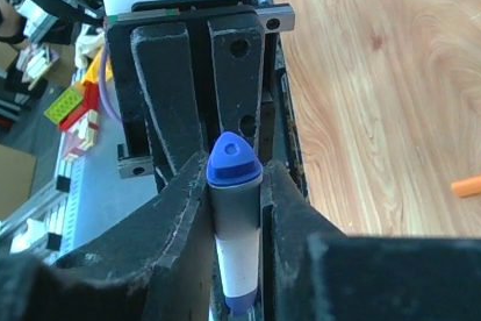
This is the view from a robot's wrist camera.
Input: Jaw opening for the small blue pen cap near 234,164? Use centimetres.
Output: 1.2 cm.
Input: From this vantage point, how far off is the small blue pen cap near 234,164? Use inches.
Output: 4.9 in.
